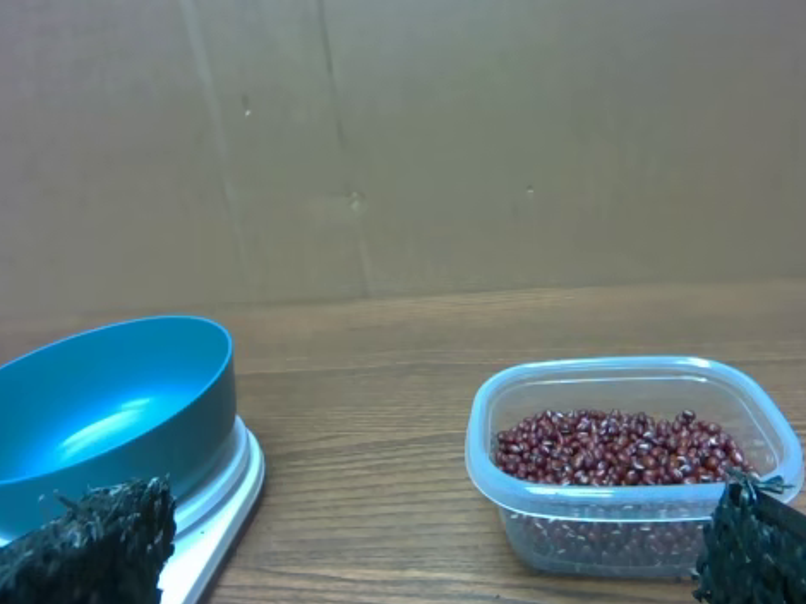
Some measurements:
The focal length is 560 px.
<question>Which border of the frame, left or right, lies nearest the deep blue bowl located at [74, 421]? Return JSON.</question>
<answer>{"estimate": "left"}</answer>
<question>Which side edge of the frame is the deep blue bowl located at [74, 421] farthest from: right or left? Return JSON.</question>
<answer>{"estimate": "right"}</answer>
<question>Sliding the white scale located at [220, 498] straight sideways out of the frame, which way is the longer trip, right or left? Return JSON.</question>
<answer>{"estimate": "right"}</answer>
